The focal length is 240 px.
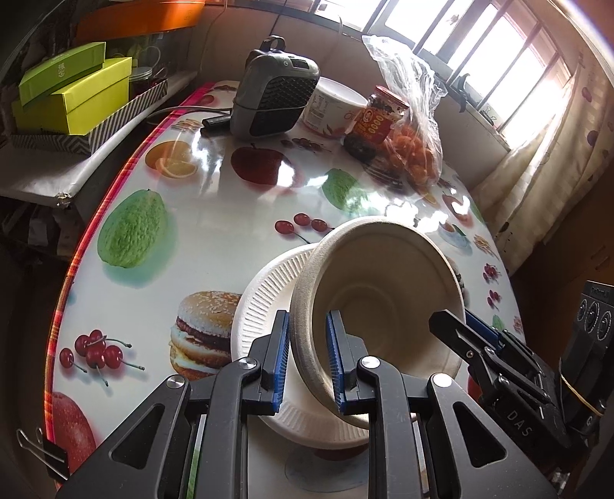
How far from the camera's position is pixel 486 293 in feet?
1.12

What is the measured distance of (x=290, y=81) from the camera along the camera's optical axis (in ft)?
0.77

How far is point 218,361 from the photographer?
16.0 centimetres

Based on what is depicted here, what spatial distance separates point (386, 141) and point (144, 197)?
418 mm

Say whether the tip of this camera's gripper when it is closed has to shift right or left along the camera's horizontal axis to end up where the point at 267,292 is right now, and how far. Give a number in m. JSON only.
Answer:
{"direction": "left", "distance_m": 0.029}

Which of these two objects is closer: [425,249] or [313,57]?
[425,249]

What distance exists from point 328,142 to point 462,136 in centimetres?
52.5

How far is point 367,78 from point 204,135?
462 mm

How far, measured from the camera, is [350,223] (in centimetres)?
13.7

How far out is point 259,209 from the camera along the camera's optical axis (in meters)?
0.25

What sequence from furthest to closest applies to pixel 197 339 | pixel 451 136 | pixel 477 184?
pixel 477 184
pixel 451 136
pixel 197 339

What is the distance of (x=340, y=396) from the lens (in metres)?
0.07

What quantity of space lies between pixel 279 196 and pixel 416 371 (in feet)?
0.75

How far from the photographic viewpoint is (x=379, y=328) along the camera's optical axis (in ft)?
0.57

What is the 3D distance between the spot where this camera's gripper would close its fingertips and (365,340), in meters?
0.07

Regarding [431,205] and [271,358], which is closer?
[271,358]

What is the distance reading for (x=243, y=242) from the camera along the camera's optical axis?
0.726 ft

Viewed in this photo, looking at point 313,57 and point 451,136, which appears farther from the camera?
point 451,136

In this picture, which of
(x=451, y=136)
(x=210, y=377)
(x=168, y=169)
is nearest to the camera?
(x=210, y=377)

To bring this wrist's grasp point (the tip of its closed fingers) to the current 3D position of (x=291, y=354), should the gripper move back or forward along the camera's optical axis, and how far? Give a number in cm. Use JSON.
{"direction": "forward", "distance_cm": 2.4}

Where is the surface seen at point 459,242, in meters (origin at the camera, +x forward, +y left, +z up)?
(0.389, -0.302, 0.031)

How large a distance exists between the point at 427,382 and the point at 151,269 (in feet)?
0.69

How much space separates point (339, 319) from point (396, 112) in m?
0.35

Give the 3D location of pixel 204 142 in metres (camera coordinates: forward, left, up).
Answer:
(0.273, 0.137, 0.156)

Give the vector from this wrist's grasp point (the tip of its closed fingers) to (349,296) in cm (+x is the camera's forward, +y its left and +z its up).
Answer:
(4.0, -3.3, 0.6)

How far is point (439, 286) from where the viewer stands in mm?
159

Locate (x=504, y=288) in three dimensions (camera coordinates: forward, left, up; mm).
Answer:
(376, -433, -66)
